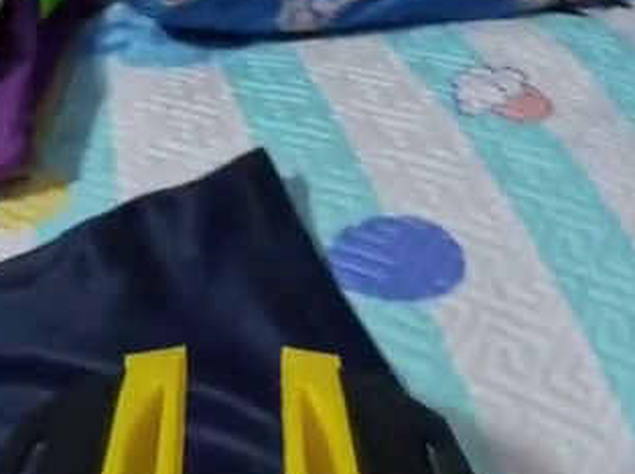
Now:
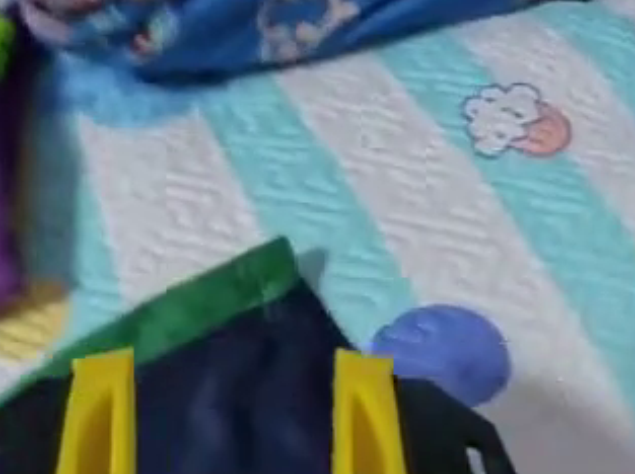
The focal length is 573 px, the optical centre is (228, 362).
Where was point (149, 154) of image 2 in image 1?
[166, 87]
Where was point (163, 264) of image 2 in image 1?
[159, 164]
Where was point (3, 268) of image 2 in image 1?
[15, 143]
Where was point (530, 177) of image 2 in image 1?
[506, 134]
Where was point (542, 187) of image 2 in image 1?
[516, 143]
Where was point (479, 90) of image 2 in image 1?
[470, 67]
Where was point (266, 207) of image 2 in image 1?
[260, 132]
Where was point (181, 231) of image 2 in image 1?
[181, 143]
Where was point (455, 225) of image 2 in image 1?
[429, 162]
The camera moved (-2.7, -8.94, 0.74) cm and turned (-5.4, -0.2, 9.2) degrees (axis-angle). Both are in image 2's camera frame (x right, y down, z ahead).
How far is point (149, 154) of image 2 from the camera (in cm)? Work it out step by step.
In image 1: (166, 87)
Lens distortion: too large to triangulate
Estimated depth ≈ 36.7 cm
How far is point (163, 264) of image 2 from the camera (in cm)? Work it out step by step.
In image 1: (159, 164)
Lens distortion: too large to triangulate
Estimated depth ≈ 32.8 cm
